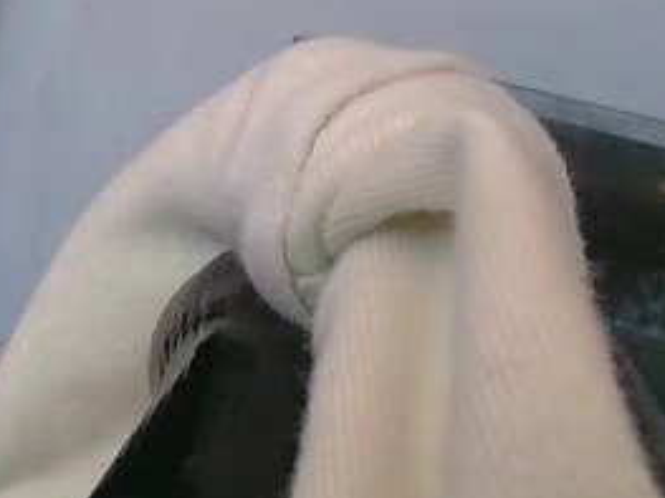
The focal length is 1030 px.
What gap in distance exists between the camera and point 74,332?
10.7cm

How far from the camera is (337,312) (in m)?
0.066

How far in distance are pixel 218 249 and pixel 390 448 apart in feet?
0.108

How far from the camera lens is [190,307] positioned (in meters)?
0.087

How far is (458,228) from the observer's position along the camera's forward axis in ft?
0.216

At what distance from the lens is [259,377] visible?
0.221ft

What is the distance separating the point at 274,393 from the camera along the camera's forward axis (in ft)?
0.218

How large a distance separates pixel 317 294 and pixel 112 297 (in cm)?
4.0

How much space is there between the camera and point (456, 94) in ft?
0.237

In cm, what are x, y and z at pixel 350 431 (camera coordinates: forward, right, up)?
(6.2, 0.1, -1.1)

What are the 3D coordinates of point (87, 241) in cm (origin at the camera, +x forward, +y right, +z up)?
(10.7, -2.6, 0.1)

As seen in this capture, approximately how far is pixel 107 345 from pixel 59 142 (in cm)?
82.4

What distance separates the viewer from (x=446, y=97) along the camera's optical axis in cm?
7.2

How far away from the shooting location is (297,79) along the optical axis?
81mm

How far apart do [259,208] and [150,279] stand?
0.029m

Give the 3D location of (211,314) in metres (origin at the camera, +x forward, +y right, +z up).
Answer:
(0.079, -0.009, -0.005)

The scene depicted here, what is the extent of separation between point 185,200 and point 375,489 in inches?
1.48
